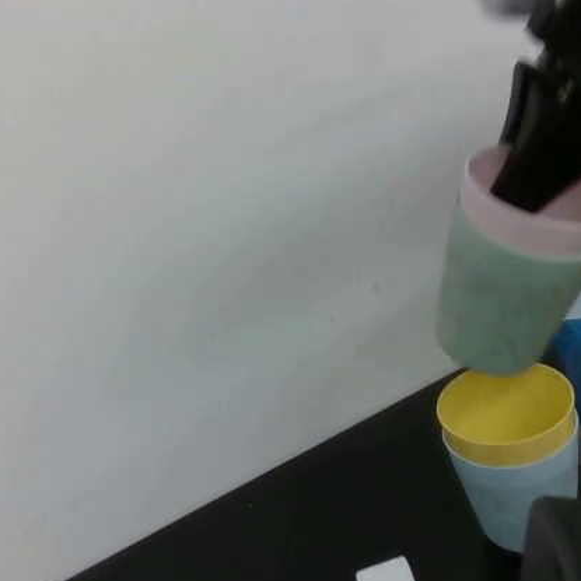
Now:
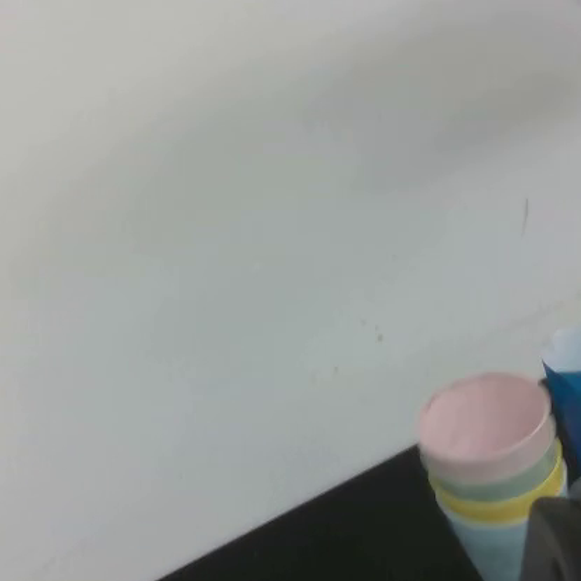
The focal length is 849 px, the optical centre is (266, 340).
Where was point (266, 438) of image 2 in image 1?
[264, 389]
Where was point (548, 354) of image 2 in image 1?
hidden
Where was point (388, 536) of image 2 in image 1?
[387, 485]
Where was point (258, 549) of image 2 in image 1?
[256, 499]
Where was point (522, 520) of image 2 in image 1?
[523, 468]
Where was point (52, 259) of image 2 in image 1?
[40, 207]
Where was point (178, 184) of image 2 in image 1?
[169, 127]
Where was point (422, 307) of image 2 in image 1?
[421, 253]
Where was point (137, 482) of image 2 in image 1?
[134, 434]
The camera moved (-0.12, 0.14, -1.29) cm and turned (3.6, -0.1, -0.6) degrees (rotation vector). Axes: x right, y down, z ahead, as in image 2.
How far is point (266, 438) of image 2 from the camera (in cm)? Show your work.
Match in image 1: (264, 389)
Lens distortion: small
Without the rotation = (264, 389) rotated by (-3.6, 0.1, 0.6) degrees = (265, 443)
Shift in y = 443 - 438 = 5 px, too small to triangulate
Depth ~ 68.8 cm
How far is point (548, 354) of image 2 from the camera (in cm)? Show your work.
Match in image 1: hidden, so can't triangulate
Depth ~ 57.5 cm
